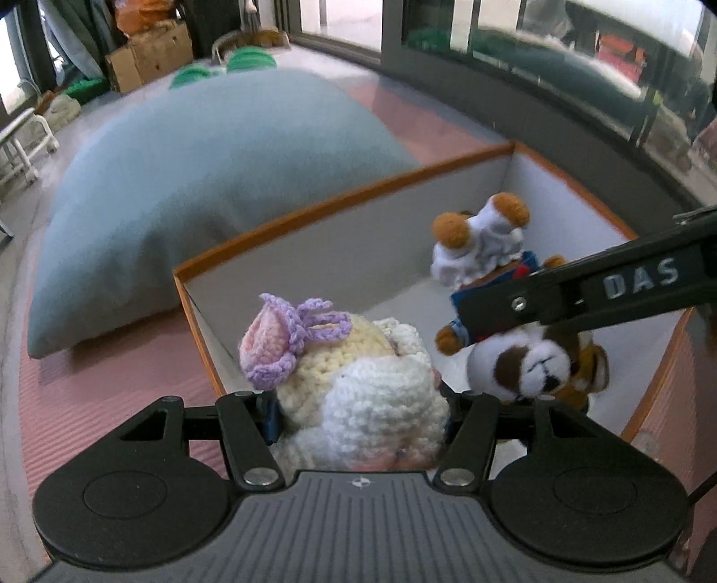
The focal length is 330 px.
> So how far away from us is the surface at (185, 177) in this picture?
about 22.0 cm
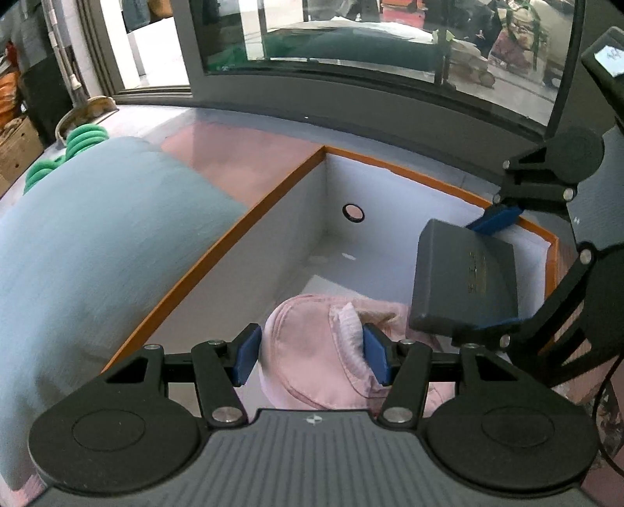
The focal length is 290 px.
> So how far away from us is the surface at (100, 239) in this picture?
about 19.2 cm
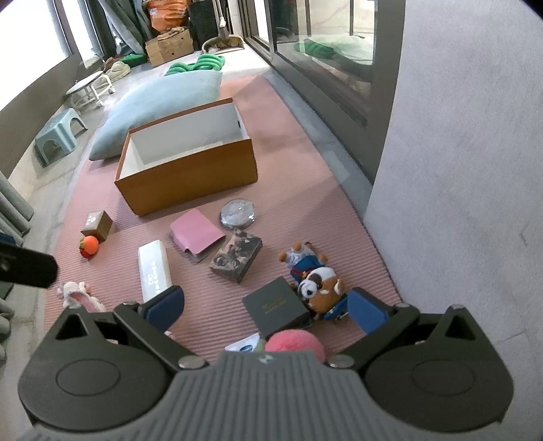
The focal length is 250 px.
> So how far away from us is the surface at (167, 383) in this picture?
about 4.5 cm
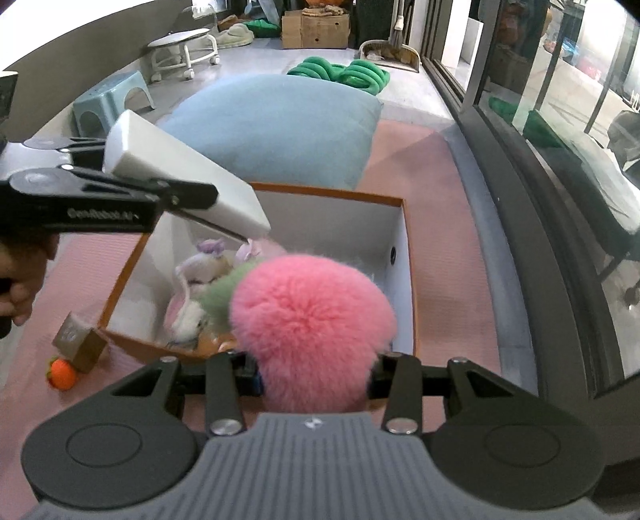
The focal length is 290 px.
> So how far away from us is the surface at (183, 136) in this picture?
about 40.5 cm
